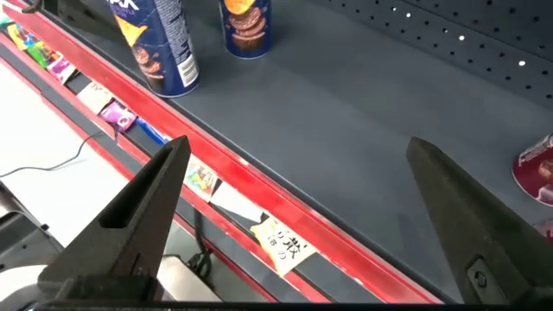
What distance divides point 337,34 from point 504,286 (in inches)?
15.76

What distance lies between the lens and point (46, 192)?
125.0 cm

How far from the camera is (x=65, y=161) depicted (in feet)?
4.260

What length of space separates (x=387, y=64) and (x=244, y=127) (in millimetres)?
219

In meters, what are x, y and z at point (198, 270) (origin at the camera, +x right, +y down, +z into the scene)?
(-0.269, 0.406, 1.004)

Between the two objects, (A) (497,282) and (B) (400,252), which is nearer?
(A) (497,282)

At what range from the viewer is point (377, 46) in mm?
402

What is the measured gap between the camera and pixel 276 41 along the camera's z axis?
1.300 feet

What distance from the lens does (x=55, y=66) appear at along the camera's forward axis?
92.7cm

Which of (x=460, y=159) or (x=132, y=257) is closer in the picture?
(x=132, y=257)

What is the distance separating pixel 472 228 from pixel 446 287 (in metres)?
0.201

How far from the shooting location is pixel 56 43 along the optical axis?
424 mm

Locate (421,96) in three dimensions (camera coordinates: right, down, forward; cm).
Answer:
(18.5, -7.6, 35.4)

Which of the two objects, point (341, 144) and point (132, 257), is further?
point (341, 144)

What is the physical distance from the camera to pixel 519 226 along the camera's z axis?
0.251 feet

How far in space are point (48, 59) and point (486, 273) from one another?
124.0 centimetres

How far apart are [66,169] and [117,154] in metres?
0.285

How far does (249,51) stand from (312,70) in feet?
0.279

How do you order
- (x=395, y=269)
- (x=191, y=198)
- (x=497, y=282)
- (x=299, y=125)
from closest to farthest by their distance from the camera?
(x=497, y=282) < (x=395, y=269) < (x=299, y=125) < (x=191, y=198)

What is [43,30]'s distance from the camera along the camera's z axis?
16.91 inches

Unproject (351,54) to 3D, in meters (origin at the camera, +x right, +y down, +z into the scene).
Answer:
(0.106, -0.140, 0.389)

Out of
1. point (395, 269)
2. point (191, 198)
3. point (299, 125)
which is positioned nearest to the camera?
point (395, 269)

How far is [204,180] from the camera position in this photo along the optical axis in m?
0.719
